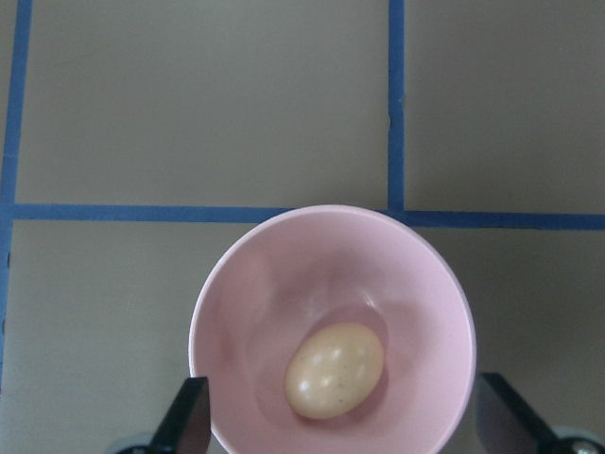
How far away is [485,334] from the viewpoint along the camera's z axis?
9.87 inches

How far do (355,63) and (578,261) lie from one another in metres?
0.174

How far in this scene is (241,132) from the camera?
10.25 inches

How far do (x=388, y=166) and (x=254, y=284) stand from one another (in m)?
0.103

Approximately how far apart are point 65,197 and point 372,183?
0.596ft

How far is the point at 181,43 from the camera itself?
0.265 m

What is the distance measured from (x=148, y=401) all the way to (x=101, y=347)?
0.135 ft

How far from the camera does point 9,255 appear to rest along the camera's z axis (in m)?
0.257

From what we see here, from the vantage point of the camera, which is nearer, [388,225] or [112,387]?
[388,225]

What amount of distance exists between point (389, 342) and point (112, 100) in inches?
8.48

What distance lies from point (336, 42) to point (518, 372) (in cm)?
22.1

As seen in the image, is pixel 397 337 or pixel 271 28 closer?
pixel 397 337

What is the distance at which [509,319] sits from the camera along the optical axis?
25.1 cm

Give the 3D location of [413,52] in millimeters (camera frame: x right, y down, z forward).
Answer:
(64, -104, 263)

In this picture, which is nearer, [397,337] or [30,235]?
[397,337]

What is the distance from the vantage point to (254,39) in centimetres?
26.5

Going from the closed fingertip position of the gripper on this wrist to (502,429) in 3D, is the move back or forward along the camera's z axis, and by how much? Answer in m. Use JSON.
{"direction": "back", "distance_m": 0.035}

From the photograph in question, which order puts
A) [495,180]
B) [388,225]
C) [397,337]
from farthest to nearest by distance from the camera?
[495,180]
[397,337]
[388,225]

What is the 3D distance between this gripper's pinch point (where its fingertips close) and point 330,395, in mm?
66

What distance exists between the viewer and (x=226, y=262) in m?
0.201

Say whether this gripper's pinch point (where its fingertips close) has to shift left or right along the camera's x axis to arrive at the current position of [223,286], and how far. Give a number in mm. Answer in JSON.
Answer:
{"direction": "left", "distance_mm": 52}

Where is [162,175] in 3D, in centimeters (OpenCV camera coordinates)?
(-8.6, -3.0, 25.9)

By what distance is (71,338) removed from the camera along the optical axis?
0.252 metres

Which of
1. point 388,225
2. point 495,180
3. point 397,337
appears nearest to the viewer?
point 388,225

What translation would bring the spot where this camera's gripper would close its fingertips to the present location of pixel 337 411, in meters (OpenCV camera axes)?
(0.004, 0.036, 0.063)

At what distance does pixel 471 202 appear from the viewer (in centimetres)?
25.6

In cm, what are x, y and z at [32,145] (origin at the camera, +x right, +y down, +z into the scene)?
(-16.4, -4.9, 26.1)
